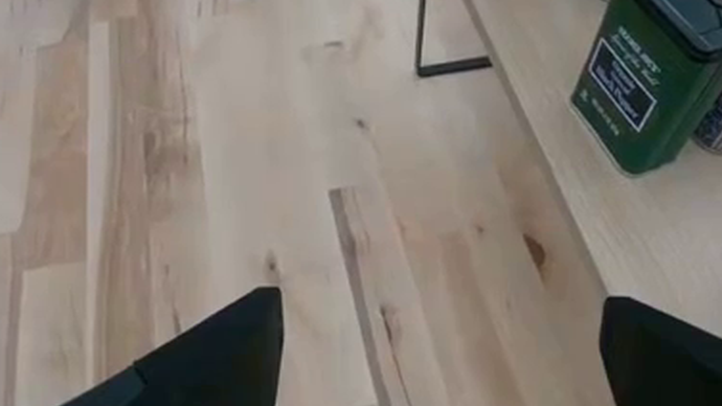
Say how far point x=406, y=278 is from point x=565, y=265. Use meters. Tell me briefly.
Just about 0.115 meters.
How far from the camera would you say point x=334, y=119 is? Use meters. Tell me briefly.
Estimated at 0.516 meters.
Point x=163, y=223 closer than 0.2 meters to the lens?
No.
Is the camera more than 1 meter away from point x=565, y=265?
No.
What's the z-distance of point x=516, y=272 from the camera? Use meters. Tell me briefly.
It's about 0.437 meters away.
